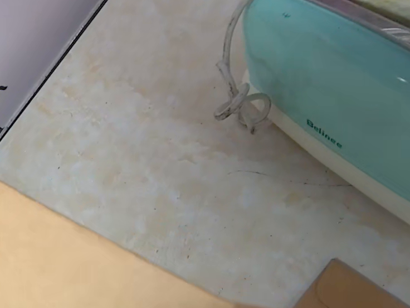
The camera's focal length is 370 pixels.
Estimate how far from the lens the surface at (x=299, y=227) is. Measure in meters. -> 0.480 meters
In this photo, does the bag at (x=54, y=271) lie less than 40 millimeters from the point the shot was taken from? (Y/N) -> N
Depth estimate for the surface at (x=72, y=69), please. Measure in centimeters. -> 67.2 centimeters
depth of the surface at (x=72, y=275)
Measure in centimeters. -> 9.1 centimeters
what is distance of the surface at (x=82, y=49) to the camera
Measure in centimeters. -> 68.7 centimeters
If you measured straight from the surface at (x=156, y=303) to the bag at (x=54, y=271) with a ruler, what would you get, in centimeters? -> 3.0 centimeters
